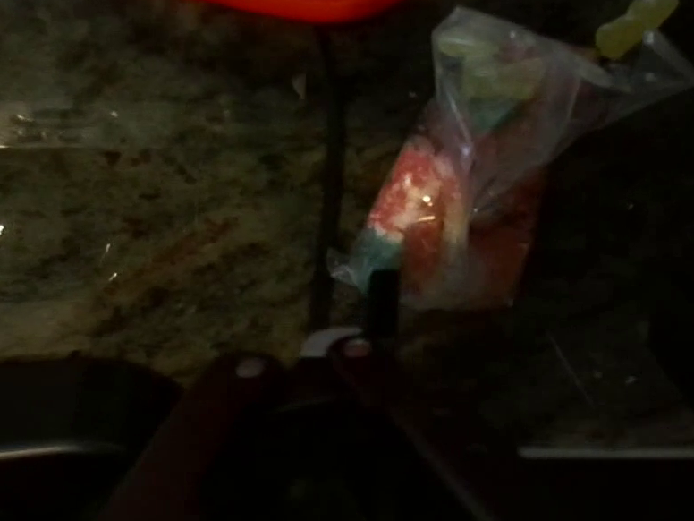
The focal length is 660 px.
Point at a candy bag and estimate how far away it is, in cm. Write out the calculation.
Pixel: (528, 93)
Edges: (355, 285), (585, 50)
Size in the image = √((585 − 355)² + (285 − 50)²) = 329 px
True size ≈ 11.0 cm
Depth = focal length × true size ÷ size in the image = 660 × 11.0 ÷ 329 = 22.1 cm
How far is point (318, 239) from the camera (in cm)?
24.9
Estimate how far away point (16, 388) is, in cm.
23.6
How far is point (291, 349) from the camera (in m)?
0.274
